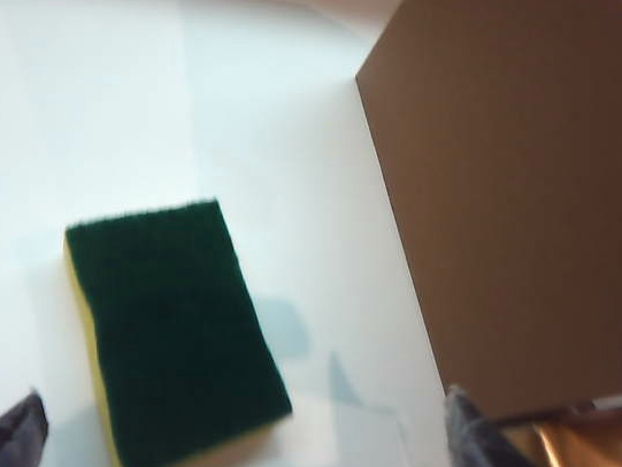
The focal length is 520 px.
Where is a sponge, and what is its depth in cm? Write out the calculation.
Position in the image: (187, 379)
Edge pixels: (148, 212), (205, 449)
Size in pixels = sqrt((205 - 148)^2 + (449 - 212)^2) = 244 px
True size ≈ 10.1 cm
Distance = focal length * true size / size in pixels = 520 * 10.1 / 244 = 21.5 cm
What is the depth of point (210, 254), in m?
0.237
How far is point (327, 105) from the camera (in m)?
0.354
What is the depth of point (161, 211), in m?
0.238
